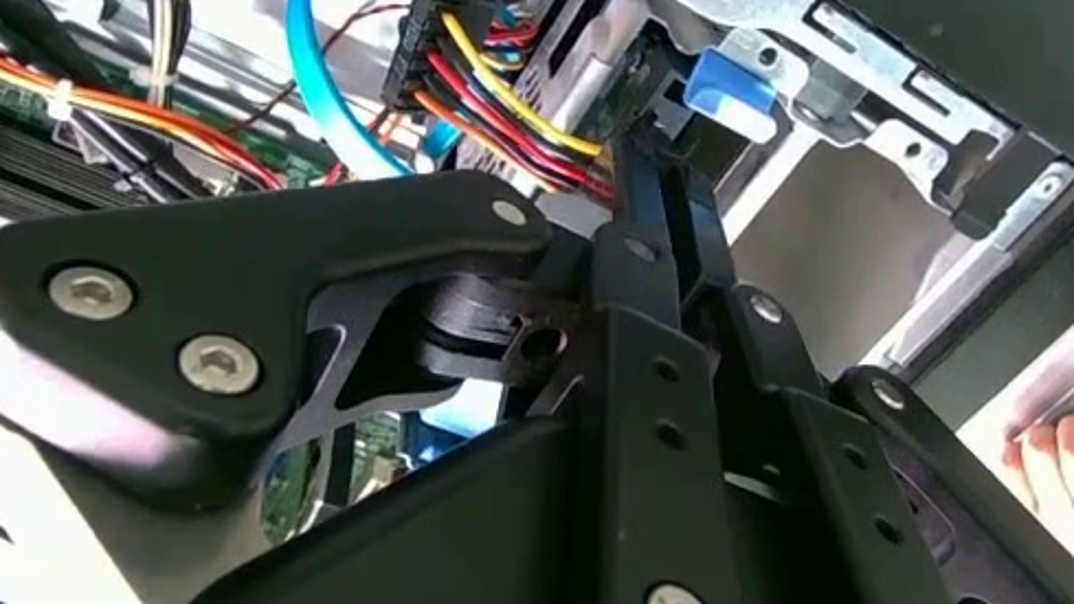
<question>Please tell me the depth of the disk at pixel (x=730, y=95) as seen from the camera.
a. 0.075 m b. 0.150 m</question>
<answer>b. 0.150 m</answer>
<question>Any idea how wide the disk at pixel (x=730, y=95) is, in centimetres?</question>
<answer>1.0 cm</answer>
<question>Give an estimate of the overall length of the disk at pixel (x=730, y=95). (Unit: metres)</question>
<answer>0.017 m</answer>
